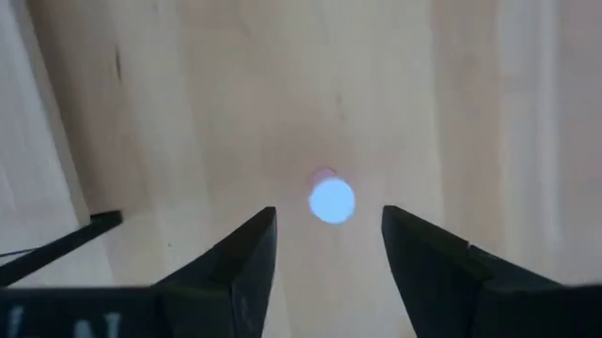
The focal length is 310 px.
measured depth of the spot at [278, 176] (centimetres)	24.4
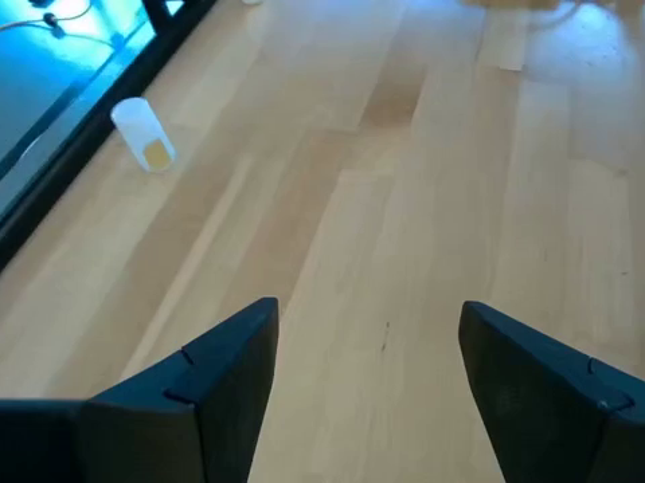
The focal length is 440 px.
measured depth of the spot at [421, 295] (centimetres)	31.6
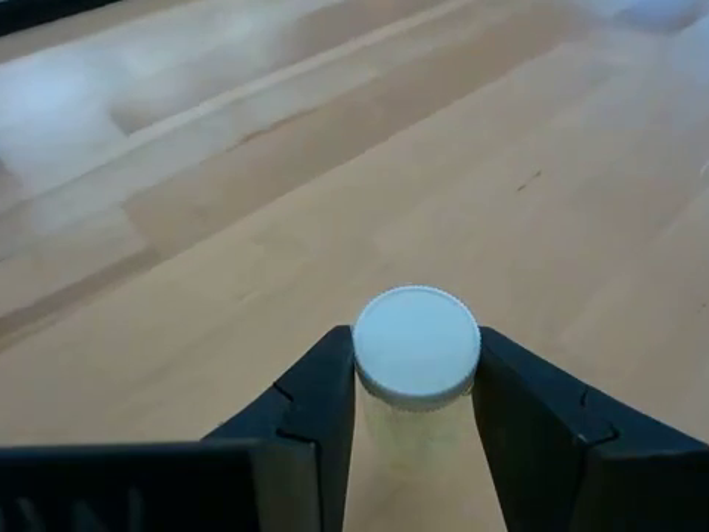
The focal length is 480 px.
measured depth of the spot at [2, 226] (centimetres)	23.4
